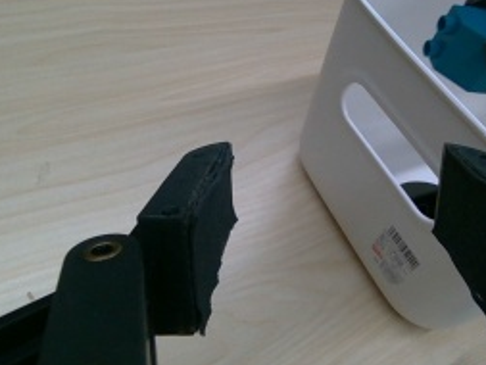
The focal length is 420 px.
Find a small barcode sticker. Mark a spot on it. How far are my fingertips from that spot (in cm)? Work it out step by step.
Where the fingertips would meet: pixel (337, 183), depth ≈ 11.4 cm
Small barcode sticker: pixel (392, 256), depth ≈ 23.2 cm
Forward = object depth - fingertip depth = 23.2 - 11.4 = 11.8 cm
Right of the fingertips ≈ 4.1 cm
Down from the fingertips ≈ 4.9 cm
Distance = √(forward² + right² + down²) = √(11.8² + 4.1² + 4.9²) = 13.4 cm
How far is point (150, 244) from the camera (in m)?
0.078
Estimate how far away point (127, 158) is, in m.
0.285
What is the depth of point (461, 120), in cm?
16.4
